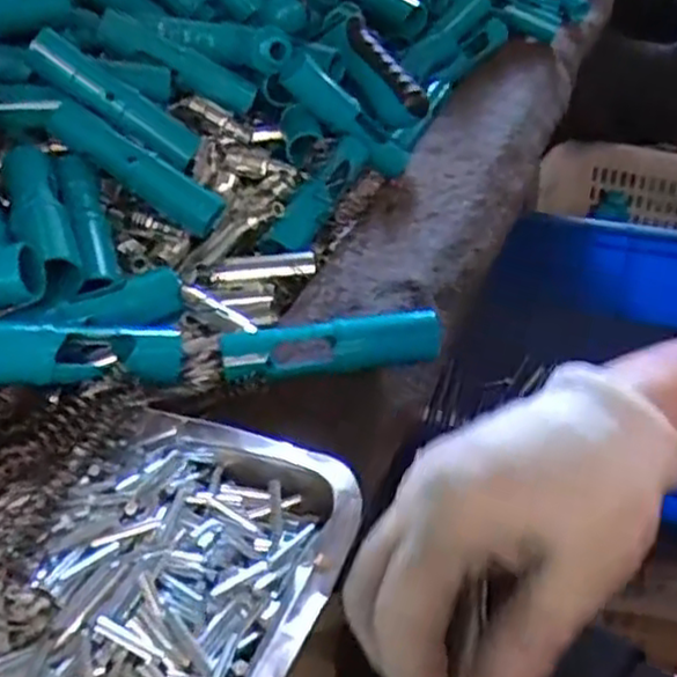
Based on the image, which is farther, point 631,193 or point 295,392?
point 631,193

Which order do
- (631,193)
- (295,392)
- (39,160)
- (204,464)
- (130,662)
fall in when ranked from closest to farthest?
(130,662)
(204,464)
(295,392)
(39,160)
(631,193)

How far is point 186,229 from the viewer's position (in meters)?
0.550

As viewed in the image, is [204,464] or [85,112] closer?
[204,464]

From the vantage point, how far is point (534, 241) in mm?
852

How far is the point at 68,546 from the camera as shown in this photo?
340mm

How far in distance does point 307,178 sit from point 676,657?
54.7cm

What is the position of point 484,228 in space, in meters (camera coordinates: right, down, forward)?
(0.113, -0.085, 0.616)

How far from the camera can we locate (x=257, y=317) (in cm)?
50.5

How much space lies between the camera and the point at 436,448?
264 millimetres

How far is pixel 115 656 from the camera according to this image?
306 millimetres

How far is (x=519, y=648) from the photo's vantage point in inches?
9.41

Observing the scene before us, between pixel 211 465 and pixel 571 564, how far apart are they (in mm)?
192

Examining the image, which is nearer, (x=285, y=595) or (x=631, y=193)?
(x=285, y=595)

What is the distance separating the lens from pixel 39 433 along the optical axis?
1.255 feet

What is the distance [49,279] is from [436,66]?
1.564ft

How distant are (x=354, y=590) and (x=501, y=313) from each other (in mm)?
704

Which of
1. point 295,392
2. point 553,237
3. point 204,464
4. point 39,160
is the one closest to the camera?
point 204,464

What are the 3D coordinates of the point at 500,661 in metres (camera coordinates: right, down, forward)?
(0.048, 0.095, 0.239)

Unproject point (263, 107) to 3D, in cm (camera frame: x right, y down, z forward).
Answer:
(-6.1, -18.8, 65.2)

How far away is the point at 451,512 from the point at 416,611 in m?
0.033

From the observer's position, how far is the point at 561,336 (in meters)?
0.939

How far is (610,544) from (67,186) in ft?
1.316
